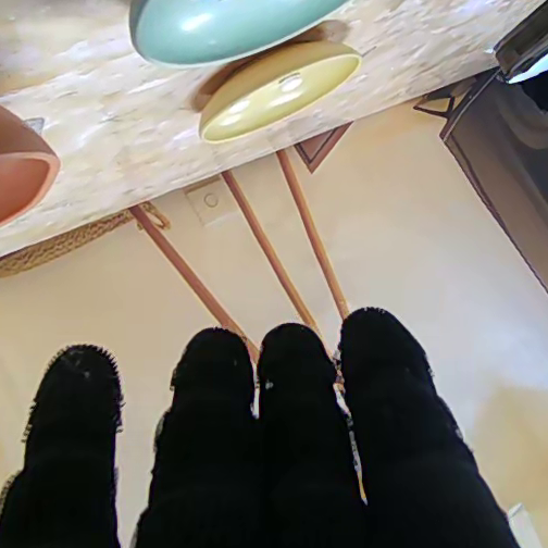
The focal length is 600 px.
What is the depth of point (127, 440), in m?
0.481
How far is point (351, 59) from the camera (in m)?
0.334
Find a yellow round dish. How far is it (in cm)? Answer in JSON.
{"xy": [295, 74], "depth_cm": 32.0}
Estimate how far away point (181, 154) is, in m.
0.438
